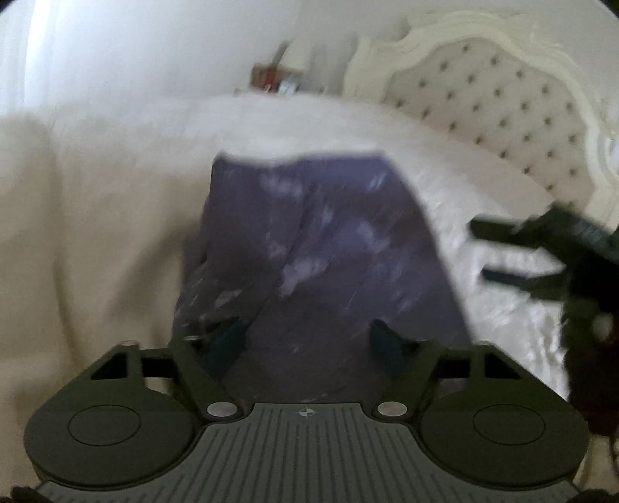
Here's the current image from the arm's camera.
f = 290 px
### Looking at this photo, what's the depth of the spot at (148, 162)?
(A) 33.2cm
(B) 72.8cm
(A) 33.2cm

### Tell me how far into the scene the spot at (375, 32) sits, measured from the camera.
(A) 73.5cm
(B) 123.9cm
(B) 123.9cm

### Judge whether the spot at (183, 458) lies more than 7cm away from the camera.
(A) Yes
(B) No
(B) No

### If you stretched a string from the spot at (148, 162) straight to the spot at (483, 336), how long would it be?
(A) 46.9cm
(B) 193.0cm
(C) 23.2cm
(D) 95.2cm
(A) 46.9cm

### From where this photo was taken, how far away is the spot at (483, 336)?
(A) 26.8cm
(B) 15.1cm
(A) 26.8cm

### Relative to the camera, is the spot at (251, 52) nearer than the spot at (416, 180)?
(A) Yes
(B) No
(B) No

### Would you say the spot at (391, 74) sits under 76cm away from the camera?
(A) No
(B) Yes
(A) No

